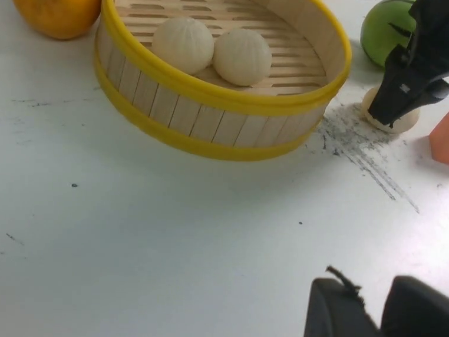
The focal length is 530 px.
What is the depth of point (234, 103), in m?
0.389
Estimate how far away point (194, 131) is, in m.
0.417
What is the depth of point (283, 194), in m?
0.439
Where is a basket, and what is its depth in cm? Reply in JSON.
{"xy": [225, 122], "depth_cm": 40.5}
